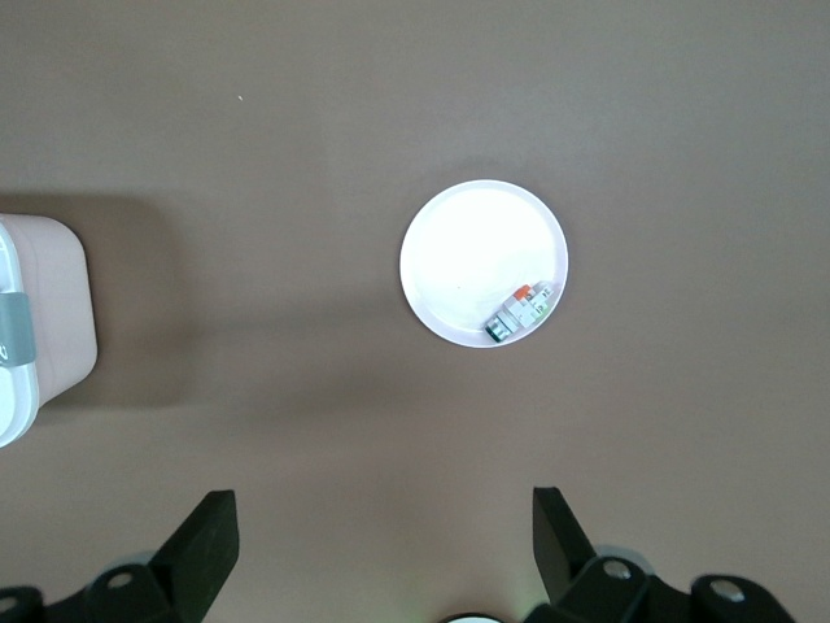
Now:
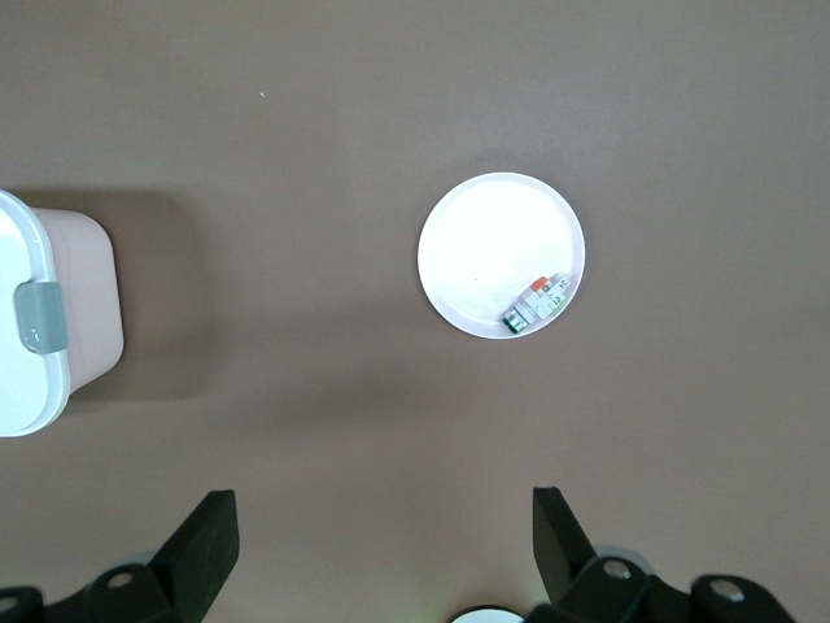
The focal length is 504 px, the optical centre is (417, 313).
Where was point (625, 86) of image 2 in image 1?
[608, 94]
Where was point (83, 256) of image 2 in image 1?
[53, 263]
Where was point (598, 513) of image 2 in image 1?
[581, 519]
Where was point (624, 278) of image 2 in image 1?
[607, 286]
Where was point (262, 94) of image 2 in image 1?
[240, 97]
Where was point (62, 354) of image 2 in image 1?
[31, 367]
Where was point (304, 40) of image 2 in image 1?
[283, 43]
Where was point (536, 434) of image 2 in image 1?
[519, 441]
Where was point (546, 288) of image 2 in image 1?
[529, 297]
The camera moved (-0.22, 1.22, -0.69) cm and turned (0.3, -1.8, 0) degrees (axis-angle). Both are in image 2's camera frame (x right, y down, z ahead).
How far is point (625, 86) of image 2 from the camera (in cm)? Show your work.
In image 1: (608, 94)
Lens distortion: small
With the camera's turn undone = (608, 94) rotated by (-0.3, 1.8, 0) degrees = (626, 94)
Shift in y = 94 - 86 = 8 px, too small to triangulate
Depth: about 53.5 cm
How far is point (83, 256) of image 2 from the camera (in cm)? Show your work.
In image 1: (53, 263)
Lens distortion: small
With the camera's turn undone = (53, 263) rotated by (-0.3, 1.8, 0) degrees = (77, 267)
Shift in y = 267 - 256 = 11 px
Pixels from centre = 267 - 313 = -46 px
Depth = (focal length * move down - pixels from centre * move ahead) / shift = (504 * 1.22 - (-46) * (-0.69)) / 11 = (614.88 - 31.74) / 11 = 583.14 / 11 = 53.0 cm
